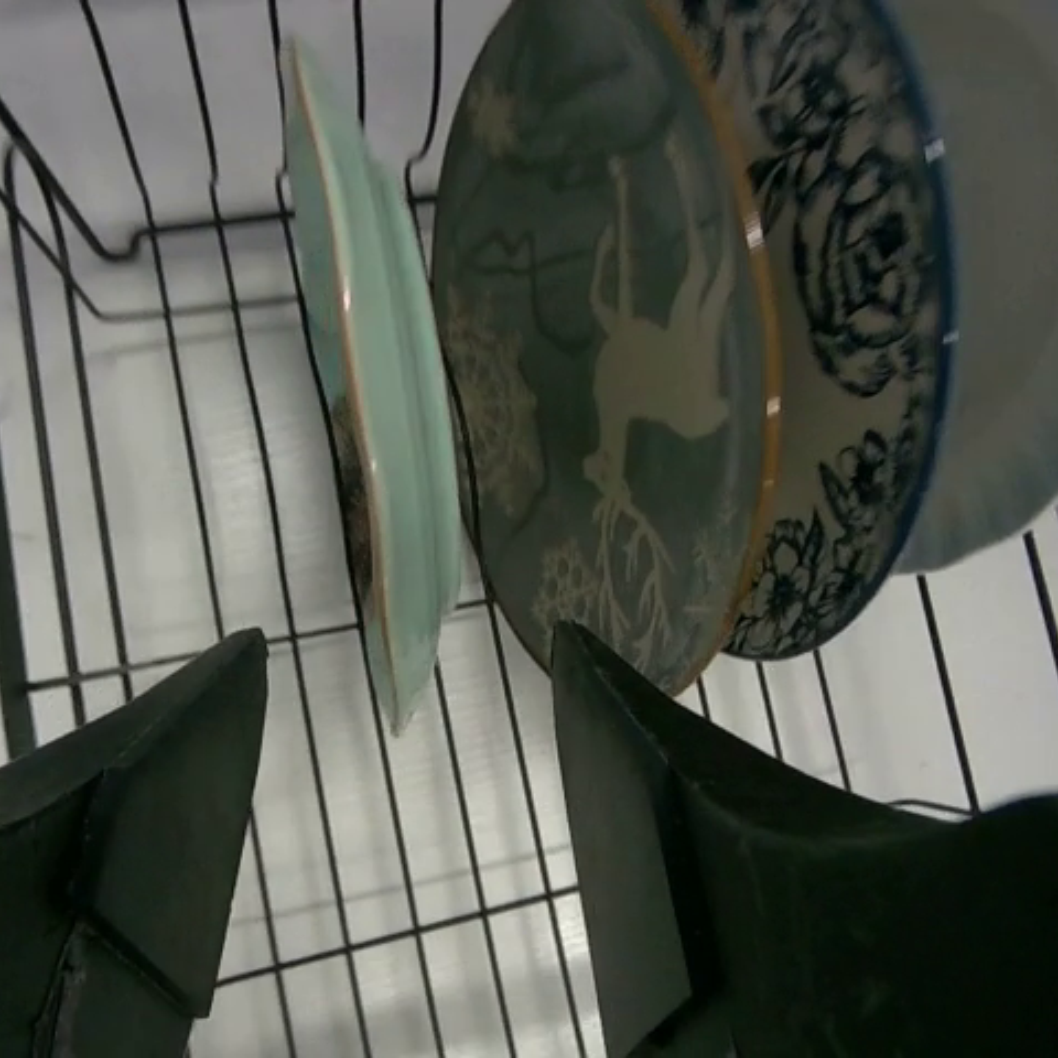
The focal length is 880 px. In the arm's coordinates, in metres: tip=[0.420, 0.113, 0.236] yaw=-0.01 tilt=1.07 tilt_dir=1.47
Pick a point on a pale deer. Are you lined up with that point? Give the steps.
Pale deer: pixel (609, 375)
Spot straight below the gripper: (386, 660)
Error right in the picture ~ 0.070 m
Error up in the picture ~ 0.085 m
Picture right, in the arm's axes = (cos(yaw), sin(yaw)) = (cos(-0.01), sin(-0.01)) = (1.000, -0.010)
Picture up, in the arm's axes = (-sin(yaw), cos(yaw)) = (0.010, 1.000)
Move = error right * picture right + error up * picture up = 0.070 * (1.000, -0.010) + 0.085 * (0.010, 1.000) = (0.071, 0.084) m
Goal = tip + move = (0.420, 0.113) + (0.071, 0.084) = (0.491, 0.197) m
Distance to move = sqrt(0.071**2 + 0.084**2) = 0.110 m
Lined up (within 0.02 m)? 0.110 >= 0.02, so no
